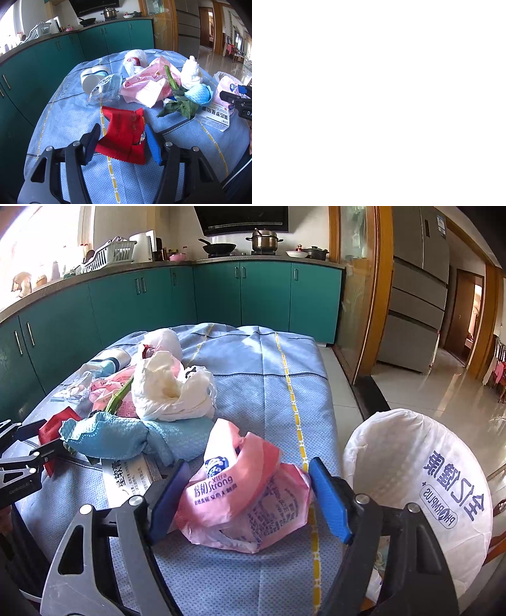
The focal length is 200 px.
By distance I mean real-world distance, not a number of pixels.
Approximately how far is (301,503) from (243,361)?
0.814 ft

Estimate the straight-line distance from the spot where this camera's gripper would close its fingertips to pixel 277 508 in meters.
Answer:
0.046

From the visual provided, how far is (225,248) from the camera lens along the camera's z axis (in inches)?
51.22

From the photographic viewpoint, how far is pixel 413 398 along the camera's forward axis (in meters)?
1.069

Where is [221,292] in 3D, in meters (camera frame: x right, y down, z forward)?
(-0.258, -1.018, 1.442)

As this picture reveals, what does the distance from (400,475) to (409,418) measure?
0.388 ft

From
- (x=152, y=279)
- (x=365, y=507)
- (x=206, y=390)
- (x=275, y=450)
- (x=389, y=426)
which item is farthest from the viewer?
(x=152, y=279)

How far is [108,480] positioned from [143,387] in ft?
0.258

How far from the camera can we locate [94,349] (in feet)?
2.082

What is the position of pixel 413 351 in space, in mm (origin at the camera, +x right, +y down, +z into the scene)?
(1465, -535, 1244)

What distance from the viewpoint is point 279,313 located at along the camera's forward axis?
1.493 m

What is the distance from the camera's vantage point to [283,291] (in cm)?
136.2

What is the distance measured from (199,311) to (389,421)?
5.794ft

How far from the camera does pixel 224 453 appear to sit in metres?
0.091

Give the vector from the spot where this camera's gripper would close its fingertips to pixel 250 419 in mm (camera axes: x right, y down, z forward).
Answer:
(-2, -27, 71)

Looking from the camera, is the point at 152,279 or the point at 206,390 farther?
the point at 152,279

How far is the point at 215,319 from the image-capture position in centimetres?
161.7

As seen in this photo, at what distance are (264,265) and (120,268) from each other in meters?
1.088

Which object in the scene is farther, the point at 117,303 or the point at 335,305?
the point at 335,305

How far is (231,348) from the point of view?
0.343 meters

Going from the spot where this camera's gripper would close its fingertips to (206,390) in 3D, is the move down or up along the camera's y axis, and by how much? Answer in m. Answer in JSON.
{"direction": "up", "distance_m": 0.054}

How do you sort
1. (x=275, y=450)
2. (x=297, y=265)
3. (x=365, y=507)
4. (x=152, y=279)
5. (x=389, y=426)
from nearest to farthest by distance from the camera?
(x=365, y=507) < (x=275, y=450) < (x=389, y=426) < (x=152, y=279) < (x=297, y=265)

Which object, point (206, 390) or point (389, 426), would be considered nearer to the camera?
point (206, 390)

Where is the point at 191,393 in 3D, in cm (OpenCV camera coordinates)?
(-4.9, -1.4, 15.4)

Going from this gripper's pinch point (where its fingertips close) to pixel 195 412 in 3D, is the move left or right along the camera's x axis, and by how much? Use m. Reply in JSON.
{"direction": "left", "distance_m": 0.048}

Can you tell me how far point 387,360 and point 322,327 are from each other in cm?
65.5

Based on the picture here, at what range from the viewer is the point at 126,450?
0.114 m
